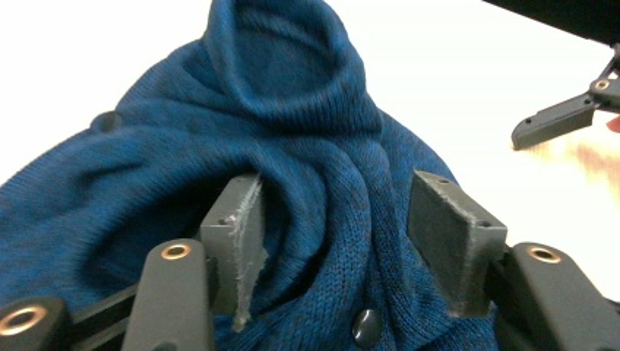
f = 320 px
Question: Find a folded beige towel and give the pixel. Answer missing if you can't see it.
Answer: missing

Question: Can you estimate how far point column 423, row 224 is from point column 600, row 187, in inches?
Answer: 7.4 inches

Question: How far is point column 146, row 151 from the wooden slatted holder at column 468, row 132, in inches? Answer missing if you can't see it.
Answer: missing

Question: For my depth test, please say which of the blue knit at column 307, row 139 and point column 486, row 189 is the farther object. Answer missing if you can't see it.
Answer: point column 486, row 189

